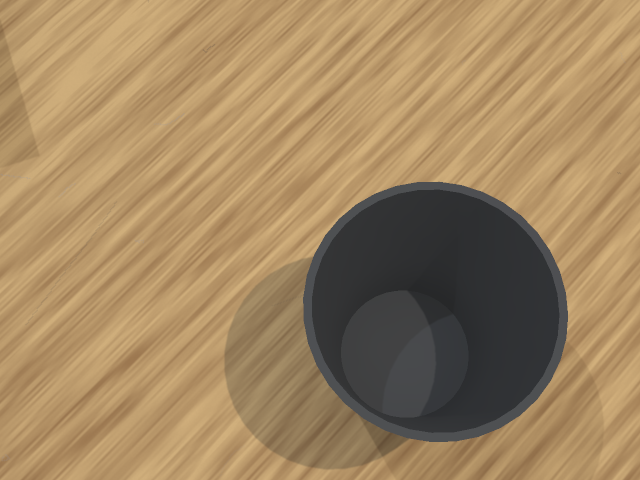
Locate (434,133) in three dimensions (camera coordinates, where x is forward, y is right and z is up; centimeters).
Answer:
(43.9, 5.6, 5.2)

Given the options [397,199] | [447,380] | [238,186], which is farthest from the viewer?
[238,186]

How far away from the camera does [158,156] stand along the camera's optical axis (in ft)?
1.42

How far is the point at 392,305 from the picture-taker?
411 millimetres

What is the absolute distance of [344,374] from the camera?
397mm

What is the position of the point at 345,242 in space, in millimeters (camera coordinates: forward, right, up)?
(329, 9, -1)

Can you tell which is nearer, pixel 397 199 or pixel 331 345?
pixel 397 199

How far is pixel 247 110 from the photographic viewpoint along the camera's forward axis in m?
0.44

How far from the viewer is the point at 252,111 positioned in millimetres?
441

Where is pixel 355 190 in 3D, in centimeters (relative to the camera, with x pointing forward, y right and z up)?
(43.0, 1.7, 2.4)

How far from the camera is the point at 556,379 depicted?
0.41m

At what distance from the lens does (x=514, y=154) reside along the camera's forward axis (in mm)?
437

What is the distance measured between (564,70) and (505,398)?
7.84 inches

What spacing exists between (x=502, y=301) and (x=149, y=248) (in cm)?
16.6

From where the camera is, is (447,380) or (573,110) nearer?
(447,380)

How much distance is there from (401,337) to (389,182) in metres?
0.08

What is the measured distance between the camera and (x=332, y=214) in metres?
0.43

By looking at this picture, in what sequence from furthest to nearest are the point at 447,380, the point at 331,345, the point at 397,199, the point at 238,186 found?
the point at 238,186
the point at 447,380
the point at 331,345
the point at 397,199

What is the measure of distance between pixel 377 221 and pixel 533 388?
0.08 meters

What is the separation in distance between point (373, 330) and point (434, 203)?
97 millimetres

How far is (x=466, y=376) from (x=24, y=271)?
20.8 centimetres

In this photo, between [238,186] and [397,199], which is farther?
[238,186]

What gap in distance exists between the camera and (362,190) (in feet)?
1.41
